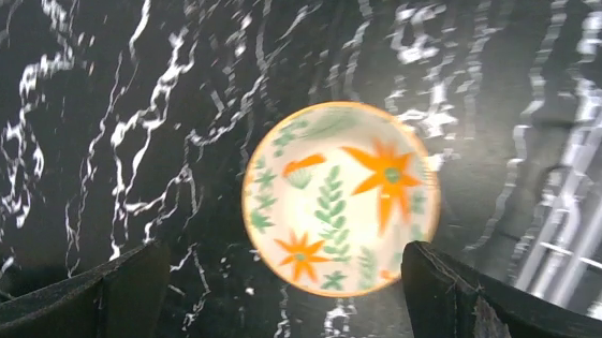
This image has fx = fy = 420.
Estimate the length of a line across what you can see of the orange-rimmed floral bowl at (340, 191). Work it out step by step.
True size ≈ 12.1 cm
Opposite edges: (274, 271), (404, 127)
Apparent size = sqrt((404 - 274)^2 + (271 - 127)^2) = 194 px
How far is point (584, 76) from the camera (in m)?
0.288
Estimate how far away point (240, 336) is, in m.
0.356
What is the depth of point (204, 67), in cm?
34.6
